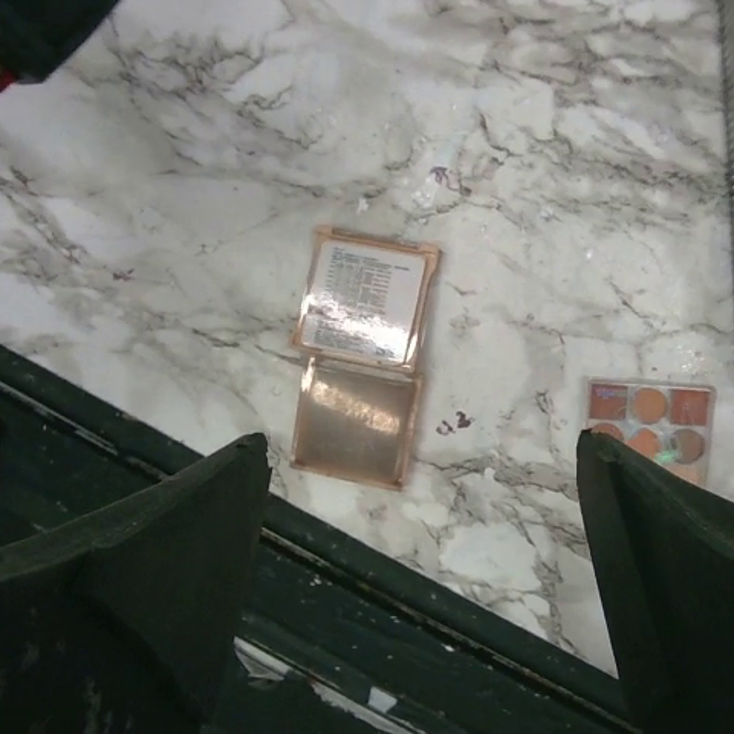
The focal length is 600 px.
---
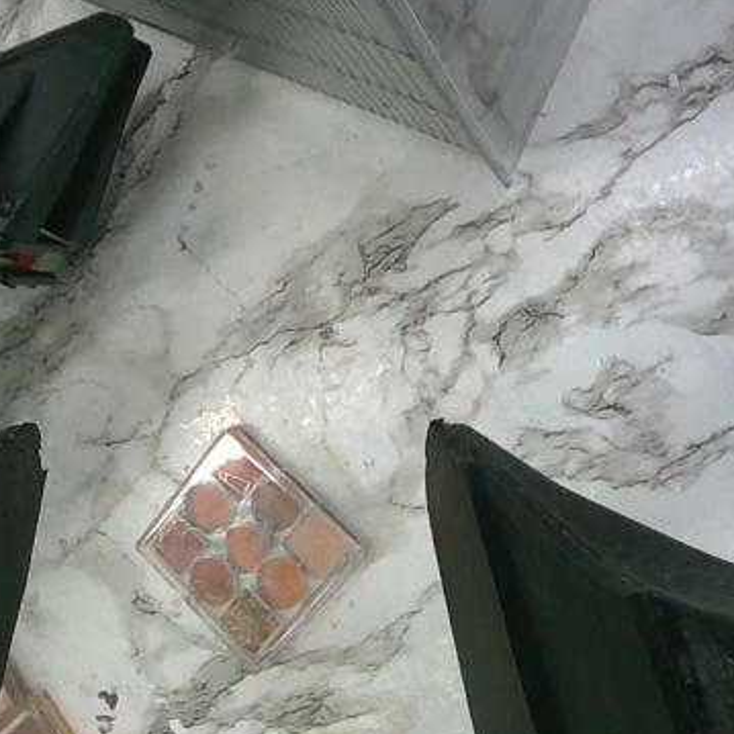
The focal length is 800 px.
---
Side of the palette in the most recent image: left.
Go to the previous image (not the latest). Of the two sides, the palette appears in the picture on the right.
